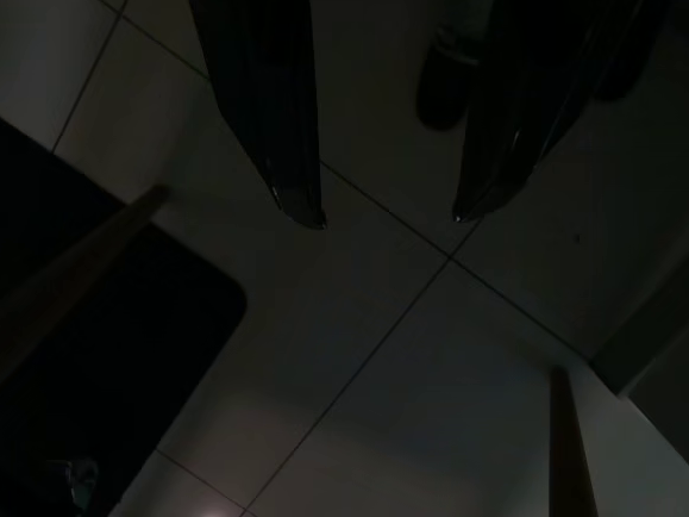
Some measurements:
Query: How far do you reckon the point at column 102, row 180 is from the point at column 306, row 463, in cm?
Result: 59.8 cm
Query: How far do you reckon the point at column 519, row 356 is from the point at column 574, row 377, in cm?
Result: 9.4 cm
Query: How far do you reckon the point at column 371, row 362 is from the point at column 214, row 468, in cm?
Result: 36.9 cm
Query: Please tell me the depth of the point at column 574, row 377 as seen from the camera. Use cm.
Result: 74.1 cm
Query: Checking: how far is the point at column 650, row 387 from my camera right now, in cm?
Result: 60.4 cm
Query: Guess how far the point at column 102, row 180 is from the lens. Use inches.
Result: 30.2 in
